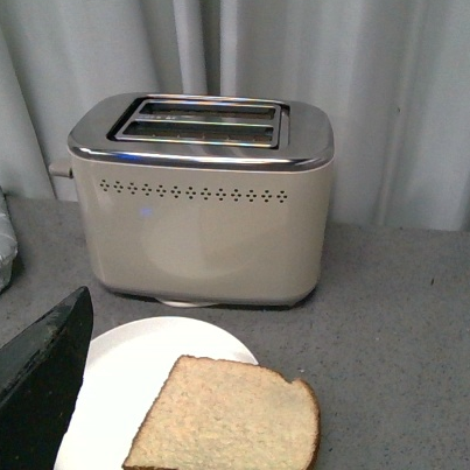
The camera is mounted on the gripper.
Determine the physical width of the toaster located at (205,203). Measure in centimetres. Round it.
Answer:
~24 centimetres
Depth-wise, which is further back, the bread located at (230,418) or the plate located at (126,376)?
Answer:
the plate
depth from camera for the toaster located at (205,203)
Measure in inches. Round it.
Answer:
~16 inches
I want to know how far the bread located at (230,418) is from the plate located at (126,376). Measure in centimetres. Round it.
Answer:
~12 centimetres
